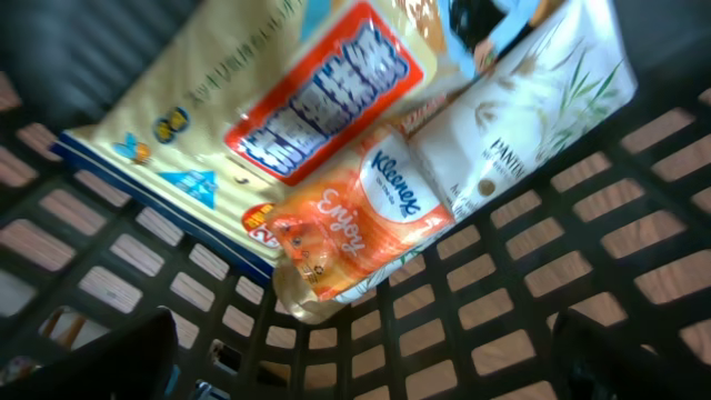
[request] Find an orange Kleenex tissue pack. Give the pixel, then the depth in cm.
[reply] x=356, y=223, 16.1 cm
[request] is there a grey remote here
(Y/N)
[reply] N.
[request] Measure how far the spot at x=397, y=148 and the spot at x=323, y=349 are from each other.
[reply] 13.9 cm.
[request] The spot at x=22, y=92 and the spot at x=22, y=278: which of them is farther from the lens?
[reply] The spot at x=22, y=92.
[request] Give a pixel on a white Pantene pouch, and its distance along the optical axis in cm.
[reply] x=533, y=101, 16.4 cm
